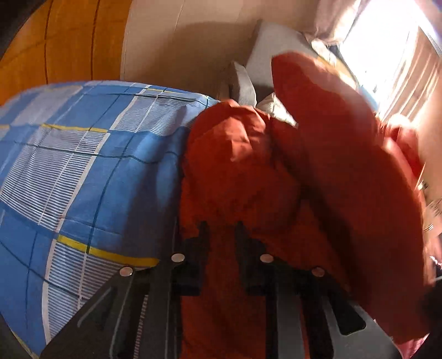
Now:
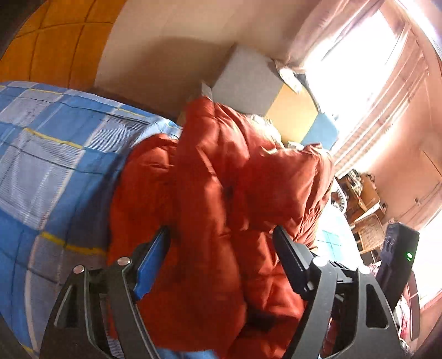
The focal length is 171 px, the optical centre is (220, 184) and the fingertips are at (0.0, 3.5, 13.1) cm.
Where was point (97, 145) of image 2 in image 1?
[124, 126]
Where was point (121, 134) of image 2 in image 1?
[152, 111]
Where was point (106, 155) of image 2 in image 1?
[137, 135]
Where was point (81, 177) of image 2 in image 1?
[105, 163]
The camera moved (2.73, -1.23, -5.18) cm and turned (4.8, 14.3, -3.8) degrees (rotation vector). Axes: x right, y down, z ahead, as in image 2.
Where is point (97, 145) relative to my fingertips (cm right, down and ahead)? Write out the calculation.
Same point in image 1: (124, 126)
Lens distortion: too large to triangulate
Depth ≈ 22.8 cm
Right of the camera ≈ -20.8 cm
Down from the camera ≈ -6.6 cm
From the fingertips = (right, down, depth) - fingertips = (-20.8, -6.6, 22.8) - (0.0, 3.5, 13.1) = (-20.8, -10.1, 9.7) cm
Would the fingertips close on that exact spot? no
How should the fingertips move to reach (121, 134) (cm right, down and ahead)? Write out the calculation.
Same point in image 1: (152, 111)
Lens distortion: noticeable, but triangulation still works here
Corrected for the turn = (152, 111) rotated by (-4.8, -14.3, 3.8) degrees = (105, 112)
Disparity in y = 112 - 134 = -22 px
Pixels from centre = 112 - 184 = -72 px
Depth = (focal length * move down - pixels from centre * move ahead) / disparity = (171 * (-1.23) - (-72) * (-5.18)) / (-22) = (-210.33 - 372.96) / (-22) = -583.29 / (-22) = 26.5 cm
Right of the camera ≈ -18.2 cm
Down from the camera ≈ -9.3 cm
From the fingertips = (right, down, depth) - fingertips = (-18.2, -9.3, 26.5) - (0.0, 3.5, 13.1) = (-18.2, -12.8, 13.4) cm
Would the fingertips close on that exact spot? no
